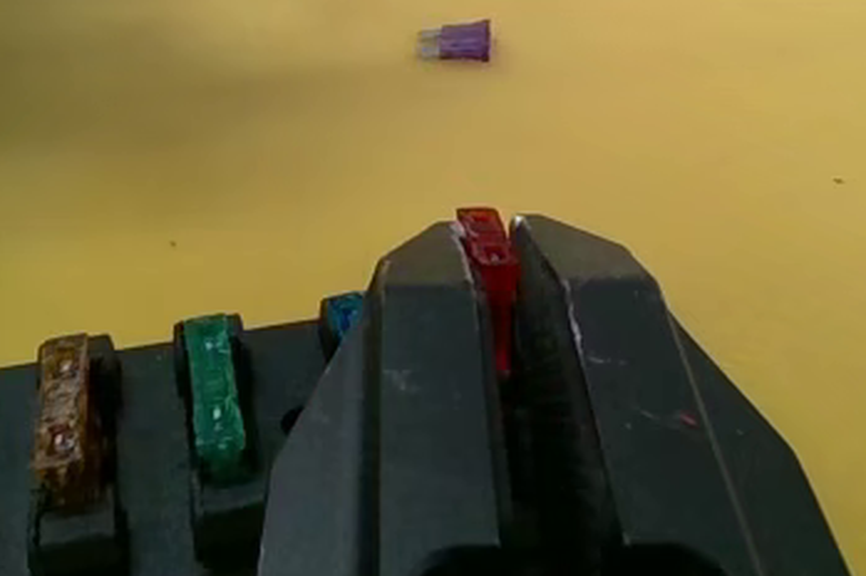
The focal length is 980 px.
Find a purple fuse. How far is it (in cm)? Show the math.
Pixel: (460, 40)
Opposite edges: (418, 40), (490, 40)
Span in pixels = 490 − 418 = 72 px
Physical span ≈ 1.8 cm
Distance = focal length × physical span / span in pixels = 980 × 1.8 / 72 = 24.5 cm
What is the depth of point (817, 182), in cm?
18.6
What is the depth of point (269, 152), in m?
0.19
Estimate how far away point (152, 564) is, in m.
0.09
